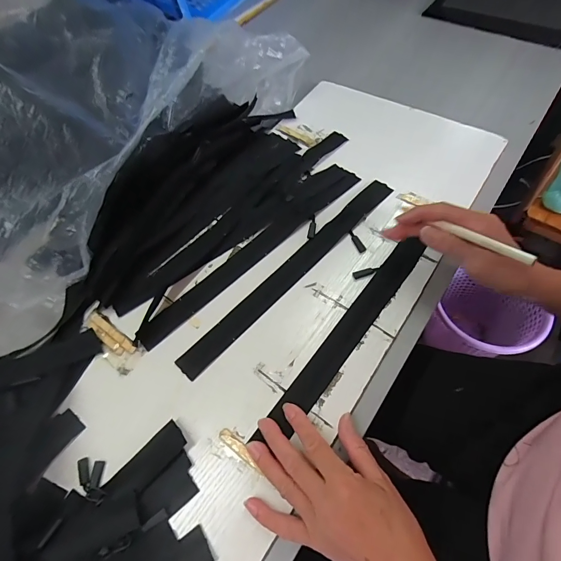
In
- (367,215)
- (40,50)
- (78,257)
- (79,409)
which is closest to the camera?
(79,409)

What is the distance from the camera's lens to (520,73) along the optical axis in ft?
2.32

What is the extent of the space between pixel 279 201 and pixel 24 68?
42.1 centimetres

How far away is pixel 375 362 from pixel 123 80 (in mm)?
480

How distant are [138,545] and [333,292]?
30.2 cm

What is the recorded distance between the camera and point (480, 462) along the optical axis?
453 millimetres

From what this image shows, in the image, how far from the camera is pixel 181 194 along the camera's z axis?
19.52 inches

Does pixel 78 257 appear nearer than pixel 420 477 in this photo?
Yes

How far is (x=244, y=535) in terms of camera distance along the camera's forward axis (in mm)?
309

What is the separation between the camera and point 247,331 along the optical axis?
1.305ft

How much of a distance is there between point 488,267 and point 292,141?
0.34m

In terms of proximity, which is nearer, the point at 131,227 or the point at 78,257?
the point at 78,257

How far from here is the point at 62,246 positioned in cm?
40.0

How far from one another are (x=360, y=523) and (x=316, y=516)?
3.6 centimetres

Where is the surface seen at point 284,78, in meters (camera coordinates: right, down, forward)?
(0.006, -0.305, 0.539)

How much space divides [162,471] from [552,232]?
3.040ft

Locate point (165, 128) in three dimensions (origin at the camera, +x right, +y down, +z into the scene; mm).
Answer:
(-171, -225, 530)

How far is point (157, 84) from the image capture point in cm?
43.8

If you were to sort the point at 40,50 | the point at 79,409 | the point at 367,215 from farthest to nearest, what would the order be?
the point at 40,50 → the point at 367,215 → the point at 79,409

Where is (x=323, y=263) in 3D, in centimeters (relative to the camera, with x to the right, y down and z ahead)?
(5.3, -2.1, 43.6)

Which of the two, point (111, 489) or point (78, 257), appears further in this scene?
point (78, 257)

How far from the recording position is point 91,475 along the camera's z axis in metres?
0.34

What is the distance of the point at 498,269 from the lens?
34.1 cm
